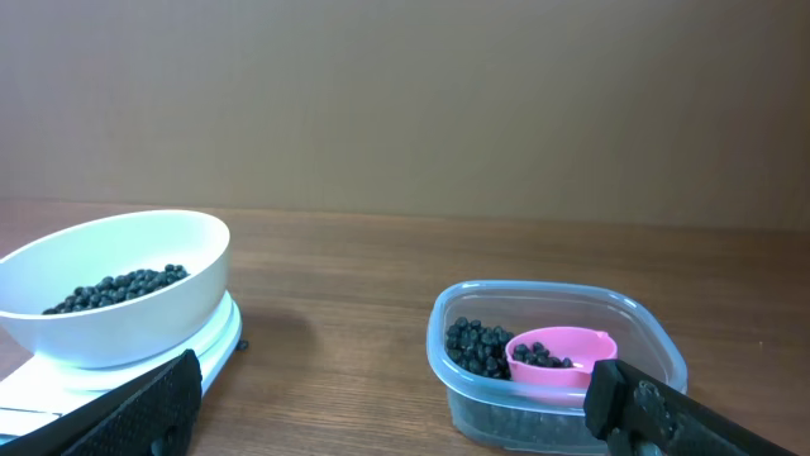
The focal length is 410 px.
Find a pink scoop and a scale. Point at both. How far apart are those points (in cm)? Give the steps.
Pink scoop: pixel (580, 343), depth ≈ 31.3 cm
Scale: pixel (48, 388), depth ≈ 29.9 cm
Offset across the image ≈ 39.8 cm
Depth offset = 31.3 − 29.9 = 1.4 cm
Total distance = √(offset across the image² + depth offset²) = √(39.8² + 1.4²) = 39.8 cm
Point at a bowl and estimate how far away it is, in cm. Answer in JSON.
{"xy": [108, 336], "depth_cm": 26.7}
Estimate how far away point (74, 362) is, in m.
0.276
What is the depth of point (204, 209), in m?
0.668
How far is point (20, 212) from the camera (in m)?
0.659
